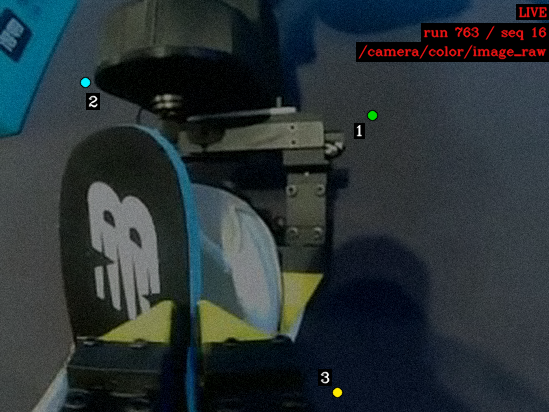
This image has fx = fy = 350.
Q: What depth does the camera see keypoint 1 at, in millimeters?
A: 245
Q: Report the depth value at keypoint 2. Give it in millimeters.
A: 327
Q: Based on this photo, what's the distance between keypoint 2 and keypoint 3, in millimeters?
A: 373
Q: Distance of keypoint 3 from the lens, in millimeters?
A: 191
